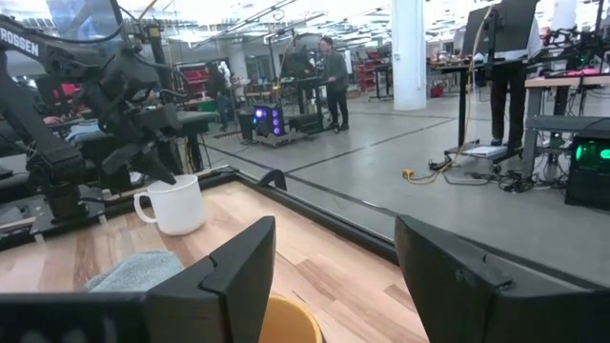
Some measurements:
Q1. Say the depth of the spot at 421,148. Round it.
A1. 4.0 meters

Q2. how far away is the spot at 309,180 from the camera in this shot
Round it.
A2. 3.4 meters

Q3. At which pixel can you see a polished concrete floor, and how far away, in m?
A3. 400,162, 3.6 meters

